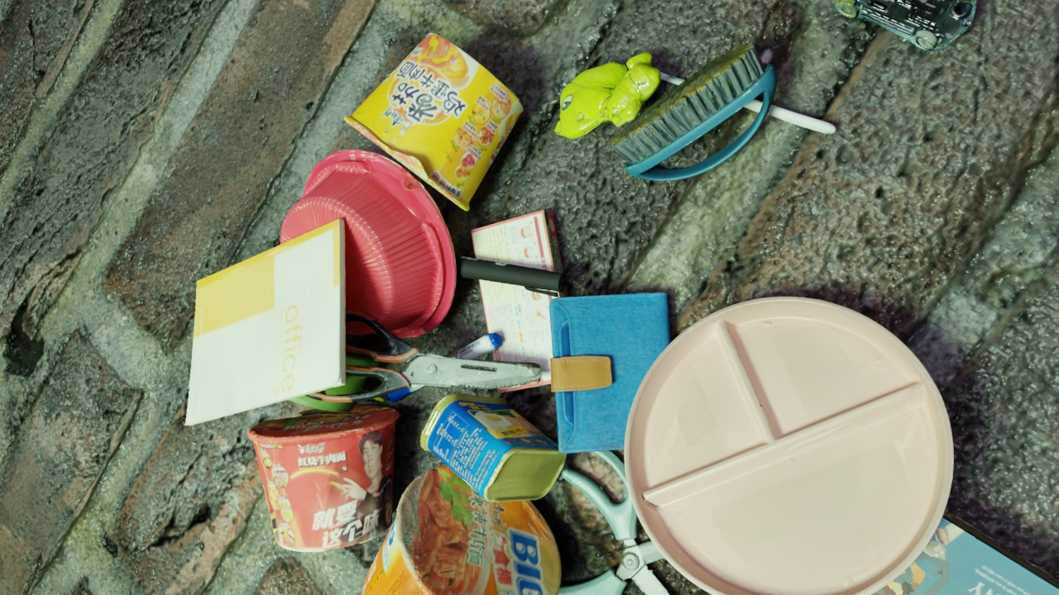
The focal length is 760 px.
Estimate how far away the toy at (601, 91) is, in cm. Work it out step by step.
Opposite edges: (559, 109), (661, 79)
Physical size across the view ≈ 9.3 cm
Size in pixels = √((661 - 559)² + (109 - 79)²) = 106 px
Distance from the camera = focal length × physical size / size in pixels = 760 × 9.3 / 106 = 66.7 cm
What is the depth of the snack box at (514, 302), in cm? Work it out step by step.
Opposite edges: (511, 218), (537, 386)
Physical size across the view ≈ 15.7 cm
Size in pixels = √((537 - 511)² + (386 - 218)²) = 170 px
Distance from the camera = focal length × physical size / size in pixels = 760 × 15.7 / 170 = 70.2 cm
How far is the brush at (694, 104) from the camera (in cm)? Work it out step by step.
Opposite edges: (629, 173), (772, 66)
Physical size across the view ≈ 14.8 cm
Size in pixels = √((772 - 629)² + (173 - 66)²) = 179 px
Distance from the camera = focal length × physical size / size in pixels = 760 × 14.8 / 179 = 62.8 cm
